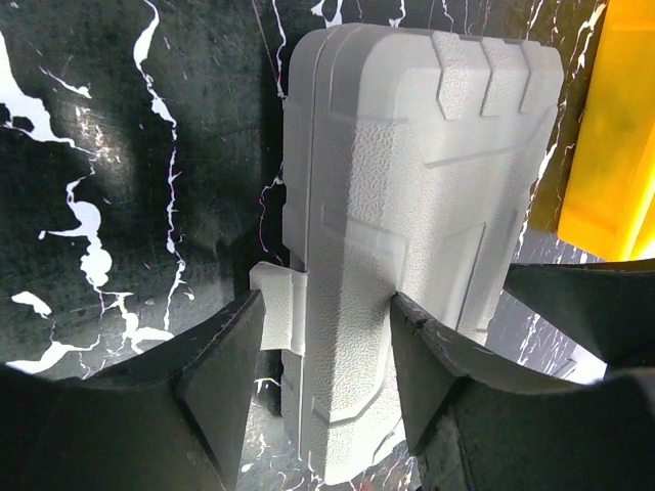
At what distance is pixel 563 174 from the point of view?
329 millimetres

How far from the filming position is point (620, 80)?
0.27 m

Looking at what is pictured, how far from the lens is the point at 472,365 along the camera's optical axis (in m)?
0.08

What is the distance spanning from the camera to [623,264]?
20.6 cm

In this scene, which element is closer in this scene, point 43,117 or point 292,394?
point 43,117

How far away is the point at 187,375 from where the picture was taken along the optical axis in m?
0.07

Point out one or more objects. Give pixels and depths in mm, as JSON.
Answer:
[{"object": "tool kit", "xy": [409, 153], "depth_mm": 121}, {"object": "yellow tray", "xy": [613, 133], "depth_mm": 287}]

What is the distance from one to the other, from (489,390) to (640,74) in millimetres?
298

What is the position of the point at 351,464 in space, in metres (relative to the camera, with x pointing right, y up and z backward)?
(0.010, -0.100, -0.183)

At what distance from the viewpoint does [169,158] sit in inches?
4.86

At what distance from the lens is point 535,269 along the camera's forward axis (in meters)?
0.23

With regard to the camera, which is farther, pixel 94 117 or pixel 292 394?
pixel 292 394

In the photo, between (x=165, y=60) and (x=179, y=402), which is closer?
(x=179, y=402)

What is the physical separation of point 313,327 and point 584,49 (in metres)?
0.27

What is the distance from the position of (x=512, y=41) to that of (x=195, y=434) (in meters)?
0.15

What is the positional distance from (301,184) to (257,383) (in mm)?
108

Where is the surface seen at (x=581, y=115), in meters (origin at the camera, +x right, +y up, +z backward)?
(0.194, 0.103, -0.303)

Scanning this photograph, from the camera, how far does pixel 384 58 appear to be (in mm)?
106
